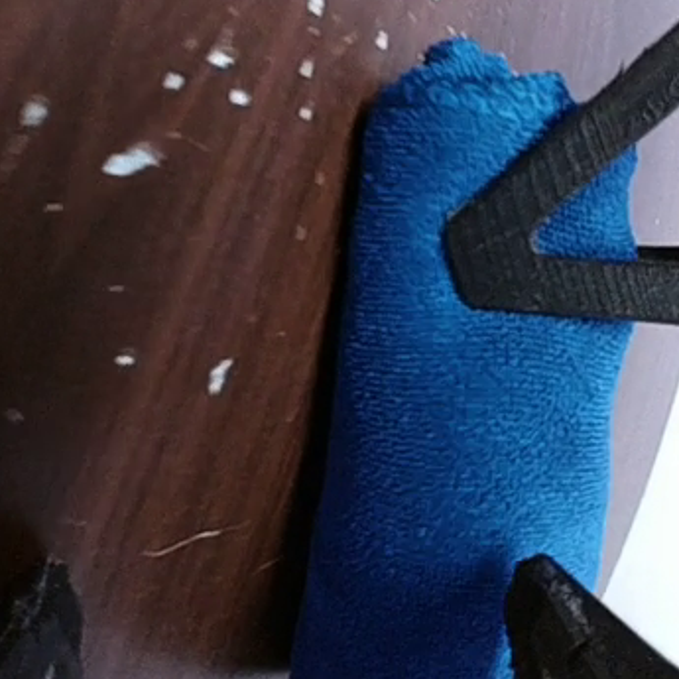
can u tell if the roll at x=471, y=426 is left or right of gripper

Pretty sure it's right.

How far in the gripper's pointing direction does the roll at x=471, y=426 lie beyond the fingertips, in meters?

0.022 meters in the pointing direction.

